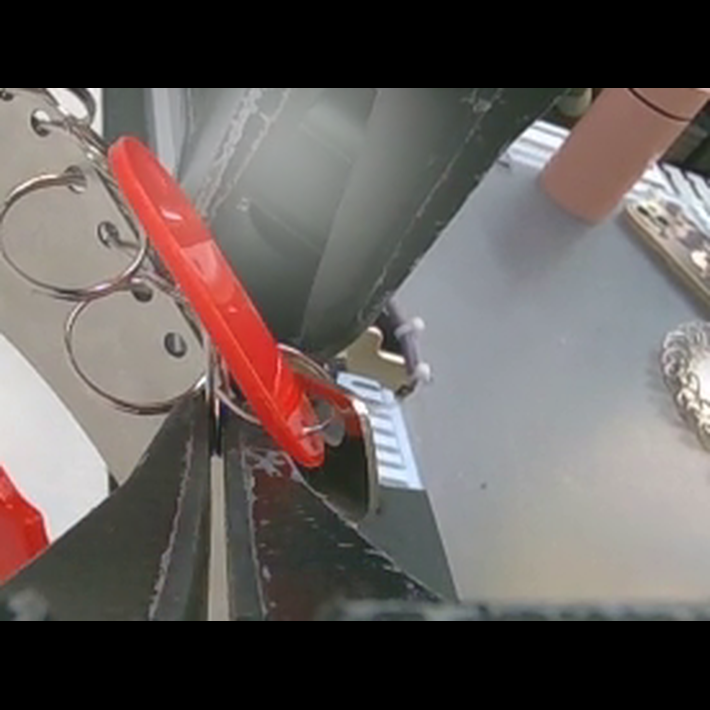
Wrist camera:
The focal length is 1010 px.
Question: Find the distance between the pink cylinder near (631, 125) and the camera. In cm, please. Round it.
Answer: 76 cm.

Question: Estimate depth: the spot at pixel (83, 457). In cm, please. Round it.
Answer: 43 cm.

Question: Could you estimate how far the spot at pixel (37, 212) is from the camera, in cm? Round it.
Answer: 15 cm.

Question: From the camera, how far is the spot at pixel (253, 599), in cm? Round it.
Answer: 8 cm.

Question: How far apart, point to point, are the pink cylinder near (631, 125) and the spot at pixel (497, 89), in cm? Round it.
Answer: 65 cm.

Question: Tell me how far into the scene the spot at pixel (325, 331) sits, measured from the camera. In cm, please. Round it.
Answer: 16 cm.

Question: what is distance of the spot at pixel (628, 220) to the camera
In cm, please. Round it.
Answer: 84 cm.

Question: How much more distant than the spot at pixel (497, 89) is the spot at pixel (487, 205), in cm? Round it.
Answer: 60 cm.

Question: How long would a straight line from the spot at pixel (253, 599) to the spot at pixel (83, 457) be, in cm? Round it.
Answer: 36 cm.

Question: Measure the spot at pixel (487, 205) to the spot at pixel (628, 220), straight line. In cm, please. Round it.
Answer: 15 cm.

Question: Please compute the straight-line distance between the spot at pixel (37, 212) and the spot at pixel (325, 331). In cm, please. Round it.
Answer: 5 cm.

